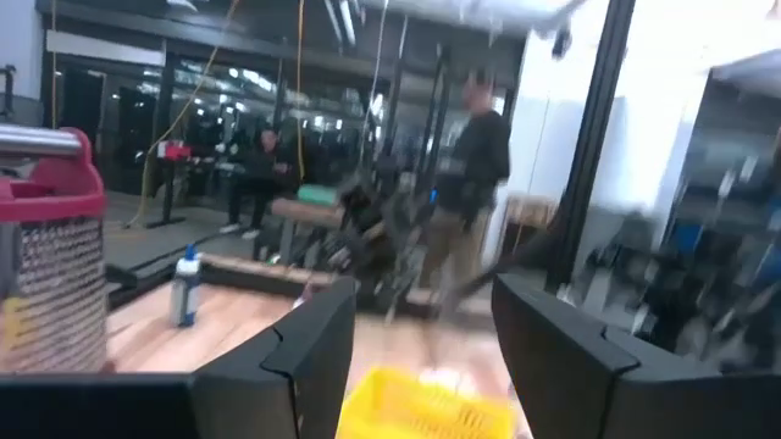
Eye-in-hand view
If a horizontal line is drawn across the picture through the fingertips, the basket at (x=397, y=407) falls below it.
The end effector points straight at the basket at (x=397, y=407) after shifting 1 cm to the left and 28 cm down.
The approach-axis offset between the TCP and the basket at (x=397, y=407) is 24 cm.
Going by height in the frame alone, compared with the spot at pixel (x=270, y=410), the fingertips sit higher.
